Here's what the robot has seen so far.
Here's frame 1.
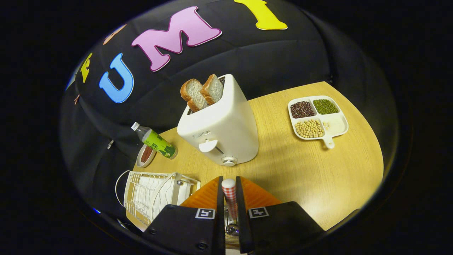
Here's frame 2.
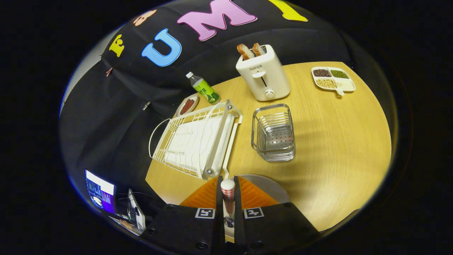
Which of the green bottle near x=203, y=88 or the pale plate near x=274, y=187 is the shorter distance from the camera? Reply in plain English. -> Of the two, the green bottle near x=203, y=88 and the pale plate near x=274, y=187, the one nearest the camera is the pale plate.
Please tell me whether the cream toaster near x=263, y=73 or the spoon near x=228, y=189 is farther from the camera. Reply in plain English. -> Checking the cream toaster near x=263, y=73 against the spoon near x=228, y=189, the farther from the camera turns out to be the cream toaster.
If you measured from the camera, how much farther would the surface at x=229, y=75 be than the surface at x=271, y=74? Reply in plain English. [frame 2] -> The surface at x=229, y=75 is farther from the camera than the surface at x=271, y=74 by 37.5cm.
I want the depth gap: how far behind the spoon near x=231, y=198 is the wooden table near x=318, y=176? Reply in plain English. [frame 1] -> Subtracting the depth of the spoon near x=231, y=198 from that of the wooden table near x=318, y=176 gives 6.2cm.
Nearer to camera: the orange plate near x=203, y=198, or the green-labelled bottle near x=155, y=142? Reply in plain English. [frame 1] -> Looking at the orange plate near x=203, y=198 and the green-labelled bottle near x=155, y=142, what sits nearer the lens is the orange plate.
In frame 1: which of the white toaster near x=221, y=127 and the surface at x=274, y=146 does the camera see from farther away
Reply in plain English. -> Of the white toaster near x=221, y=127 and the surface at x=274, y=146, the one sitting further away is the surface at x=274, y=146.
